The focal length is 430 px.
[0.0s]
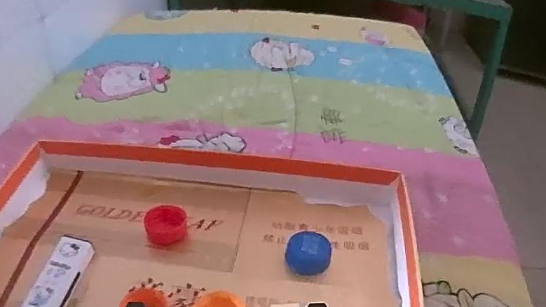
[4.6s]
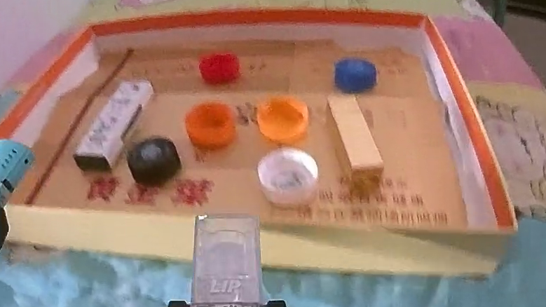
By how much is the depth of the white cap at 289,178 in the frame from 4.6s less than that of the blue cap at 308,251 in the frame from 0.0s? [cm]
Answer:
4.5cm.
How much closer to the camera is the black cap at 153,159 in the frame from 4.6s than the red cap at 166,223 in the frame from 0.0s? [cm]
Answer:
6.6cm.
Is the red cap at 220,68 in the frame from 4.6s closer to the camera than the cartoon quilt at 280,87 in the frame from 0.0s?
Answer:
Yes.
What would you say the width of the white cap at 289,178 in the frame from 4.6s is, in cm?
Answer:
3.1cm.
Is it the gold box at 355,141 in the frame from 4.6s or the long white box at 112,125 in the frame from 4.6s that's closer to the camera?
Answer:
The gold box.
